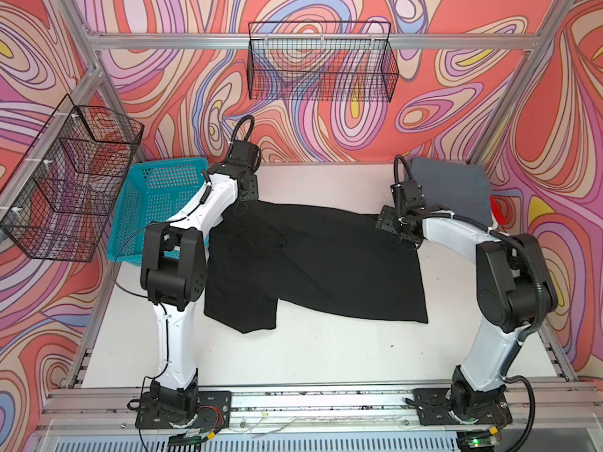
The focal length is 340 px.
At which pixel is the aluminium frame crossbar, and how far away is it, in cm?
(97, 42), 91.1 cm
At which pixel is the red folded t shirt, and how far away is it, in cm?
(501, 218), 105.8 cm
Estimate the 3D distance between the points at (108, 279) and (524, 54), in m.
1.35
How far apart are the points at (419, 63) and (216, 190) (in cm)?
73.3
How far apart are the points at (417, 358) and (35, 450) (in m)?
0.85
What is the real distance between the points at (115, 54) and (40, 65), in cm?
24.3
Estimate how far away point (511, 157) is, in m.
1.07
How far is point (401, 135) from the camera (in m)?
1.21
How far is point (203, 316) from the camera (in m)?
0.89
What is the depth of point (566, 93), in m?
0.86
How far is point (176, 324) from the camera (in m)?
0.58
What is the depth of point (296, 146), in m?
1.24
